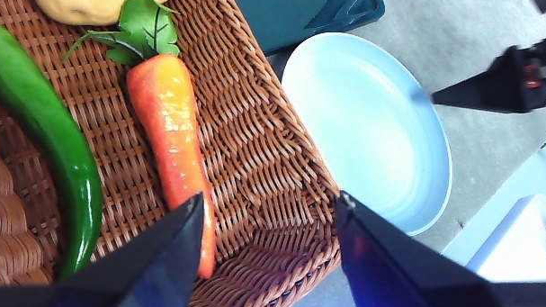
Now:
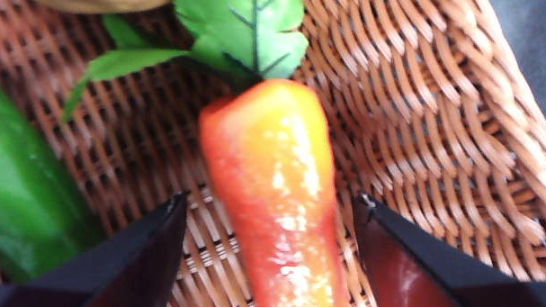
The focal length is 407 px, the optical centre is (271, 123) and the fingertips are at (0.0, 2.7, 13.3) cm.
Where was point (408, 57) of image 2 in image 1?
[225, 58]
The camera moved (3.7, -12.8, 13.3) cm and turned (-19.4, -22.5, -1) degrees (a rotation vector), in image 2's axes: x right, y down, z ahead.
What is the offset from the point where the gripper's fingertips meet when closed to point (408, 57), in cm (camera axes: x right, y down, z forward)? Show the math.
Same point in image 1: (225, 58)
Lens distortion: small
With the camera's turn undone = (225, 58) rotated by (19.4, 22.5, 1) degrees = (397, -105)
Disparity in y = -105 − 57 = -162 px
Pixels from centre = -105 − 123 = -228 px
Depth = (focal length × move down − pixels from centre × move ahead) / disparity = (407 × (-12.8) − (-228) × 13.3) / (-162) = (-5209.6 − (-3032.4)) / (-162) = -2177.2 / (-162) = 13.4 cm
Right of the camera = (x − centre x) × depth / focal length = (408 − 271) × 13.4 / 407 = 4.5 cm
Down from the camera = (y − centre y) × depth / focal length = (57 − 123) × 13.4 / 407 = -2.2 cm
Offset = (right, down, depth) − fingertips = (4.5, -2.2, 13.4) − (0.0, 2.7, 13.3) = (4.5, -4.9, 0.1) cm
Between the fingers? no
